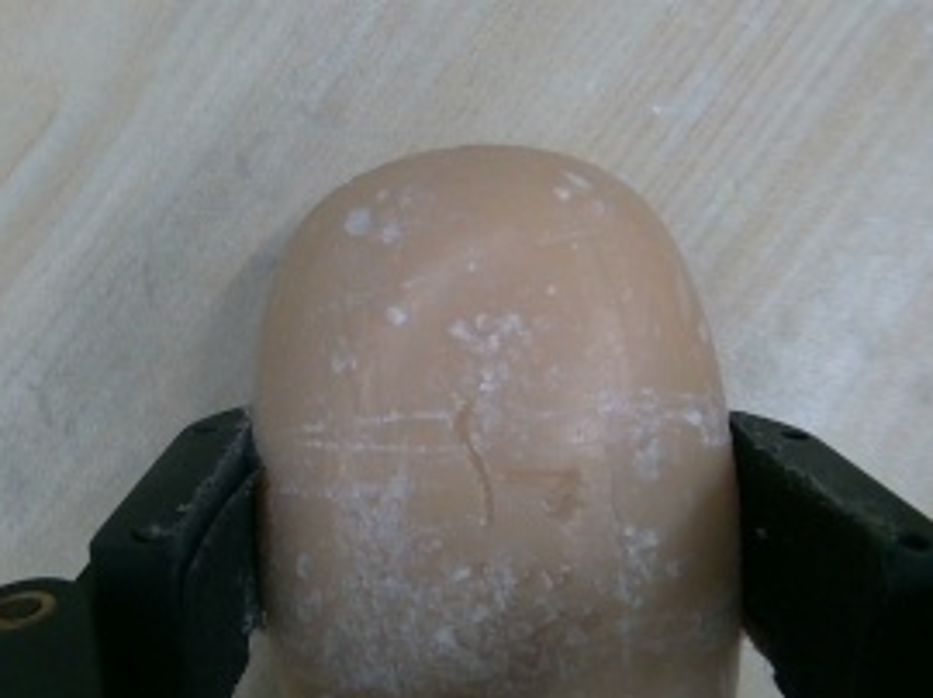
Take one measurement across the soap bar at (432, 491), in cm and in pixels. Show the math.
True span ≈ 5.2 cm
Edge pixels: (264, 499), (730, 478)
Span in pixels = √((730 - 264)² + (499 - 478)²) = 466 px
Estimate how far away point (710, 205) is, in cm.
12.0
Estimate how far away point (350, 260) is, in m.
0.082
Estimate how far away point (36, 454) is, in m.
0.115
